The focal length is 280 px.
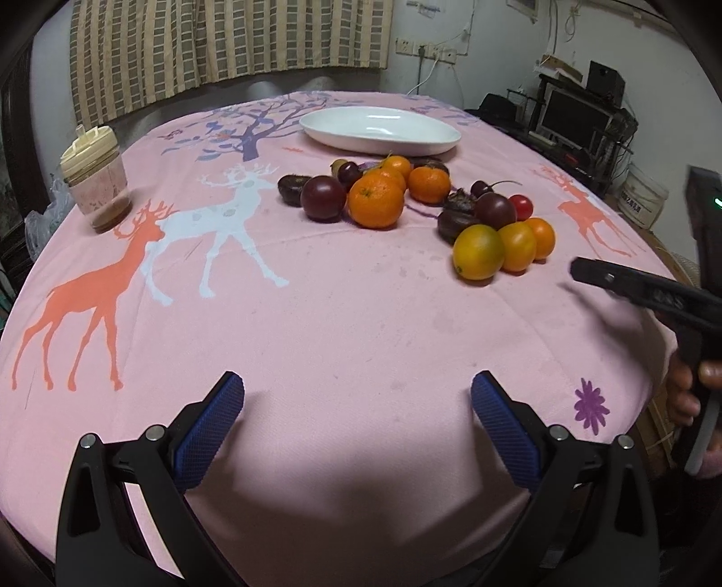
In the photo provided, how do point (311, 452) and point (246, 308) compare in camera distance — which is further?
point (246, 308)

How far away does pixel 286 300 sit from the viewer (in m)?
0.169

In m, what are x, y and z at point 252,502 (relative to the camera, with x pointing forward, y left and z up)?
(0.088, 0.045, -0.087)

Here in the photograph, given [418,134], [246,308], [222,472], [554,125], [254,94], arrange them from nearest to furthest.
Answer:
1. [222,472]
2. [246,308]
3. [418,134]
4. [254,94]
5. [554,125]

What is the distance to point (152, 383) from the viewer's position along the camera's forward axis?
0.123 meters

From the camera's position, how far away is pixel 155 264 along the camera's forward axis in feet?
0.612

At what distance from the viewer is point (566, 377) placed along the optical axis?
123 millimetres

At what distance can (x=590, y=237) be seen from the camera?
251mm

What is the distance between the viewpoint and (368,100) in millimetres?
642

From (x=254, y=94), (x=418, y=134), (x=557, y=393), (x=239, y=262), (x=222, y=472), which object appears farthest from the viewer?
(x=254, y=94)

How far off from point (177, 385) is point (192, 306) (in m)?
0.058

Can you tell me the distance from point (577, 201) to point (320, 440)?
470 millimetres

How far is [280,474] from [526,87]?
6.325ft

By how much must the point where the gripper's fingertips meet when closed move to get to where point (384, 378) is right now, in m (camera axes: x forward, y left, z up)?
(0.004, -0.014, -0.006)

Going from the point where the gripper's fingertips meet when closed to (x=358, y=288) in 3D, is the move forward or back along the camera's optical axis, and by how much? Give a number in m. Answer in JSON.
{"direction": "forward", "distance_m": 0.047}

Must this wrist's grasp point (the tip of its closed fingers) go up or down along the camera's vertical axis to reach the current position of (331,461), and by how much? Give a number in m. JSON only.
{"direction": "down", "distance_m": 0.036}

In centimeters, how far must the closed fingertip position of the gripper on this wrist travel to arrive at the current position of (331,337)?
2.8

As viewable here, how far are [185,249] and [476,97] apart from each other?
65.12 inches

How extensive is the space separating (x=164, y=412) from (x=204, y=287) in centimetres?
9.1

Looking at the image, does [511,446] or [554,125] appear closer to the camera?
[511,446]

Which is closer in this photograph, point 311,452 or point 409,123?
point 311,452

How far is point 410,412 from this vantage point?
0.396 ft

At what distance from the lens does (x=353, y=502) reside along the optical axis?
3.59 inches

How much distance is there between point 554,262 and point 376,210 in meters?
0.173

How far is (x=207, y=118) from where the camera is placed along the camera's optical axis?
513mm

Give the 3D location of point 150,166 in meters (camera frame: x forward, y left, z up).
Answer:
(0.335, 0.353, 0.223)

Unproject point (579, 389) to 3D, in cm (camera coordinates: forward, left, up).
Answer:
(11.6, -12.8, -5.3)
